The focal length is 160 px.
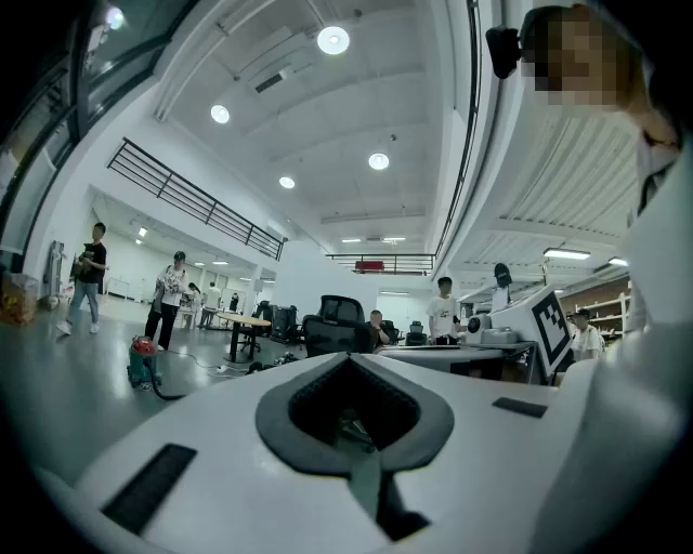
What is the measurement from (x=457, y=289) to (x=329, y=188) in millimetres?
5598

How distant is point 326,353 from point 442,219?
6256mm

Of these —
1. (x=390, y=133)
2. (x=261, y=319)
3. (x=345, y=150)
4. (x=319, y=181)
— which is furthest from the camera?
(x=319, y=181)

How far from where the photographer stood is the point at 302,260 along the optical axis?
227.99 inches

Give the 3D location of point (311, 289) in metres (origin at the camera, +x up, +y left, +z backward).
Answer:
(-0.509, 1.177, -5.317)

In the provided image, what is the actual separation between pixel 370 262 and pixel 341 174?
11.831 feet

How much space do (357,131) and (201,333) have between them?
22.156ft

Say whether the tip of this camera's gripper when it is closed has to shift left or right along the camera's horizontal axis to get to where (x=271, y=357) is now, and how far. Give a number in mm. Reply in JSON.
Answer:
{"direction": "left", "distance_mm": 1580}

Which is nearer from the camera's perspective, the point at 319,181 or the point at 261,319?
the point at 261,319

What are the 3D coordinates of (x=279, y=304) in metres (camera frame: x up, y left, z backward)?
(-1.080, 2.364, -5.489)

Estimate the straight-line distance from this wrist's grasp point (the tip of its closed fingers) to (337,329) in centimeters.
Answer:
93.2

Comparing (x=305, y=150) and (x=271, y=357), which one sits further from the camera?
(x=305, y=150)

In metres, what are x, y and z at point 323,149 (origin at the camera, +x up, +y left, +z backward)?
(3.835, 0.730, -4.308)

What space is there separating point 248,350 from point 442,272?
4971mm

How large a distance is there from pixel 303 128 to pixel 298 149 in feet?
2.61

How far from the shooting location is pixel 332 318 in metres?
0.97

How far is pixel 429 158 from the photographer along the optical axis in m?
3.86

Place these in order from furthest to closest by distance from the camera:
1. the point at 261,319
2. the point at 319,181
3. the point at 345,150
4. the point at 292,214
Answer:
the point at 292,214 > the point at 319,181 > the point at 345,150 > the point at 261,319

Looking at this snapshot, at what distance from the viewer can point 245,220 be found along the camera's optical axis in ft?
15.82

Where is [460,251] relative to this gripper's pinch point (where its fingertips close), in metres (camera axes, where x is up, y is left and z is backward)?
(0.453, -2.005, -2.439)

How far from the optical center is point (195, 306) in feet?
12.19

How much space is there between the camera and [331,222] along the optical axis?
8.28 m

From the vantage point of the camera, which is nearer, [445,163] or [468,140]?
[468,140]

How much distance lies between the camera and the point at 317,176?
5.43 m

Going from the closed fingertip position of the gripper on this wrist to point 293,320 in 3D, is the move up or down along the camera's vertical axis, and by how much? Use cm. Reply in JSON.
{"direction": "down", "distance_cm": 131.3}

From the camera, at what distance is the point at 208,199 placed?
364.1cm

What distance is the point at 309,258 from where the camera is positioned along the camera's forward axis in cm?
573.8
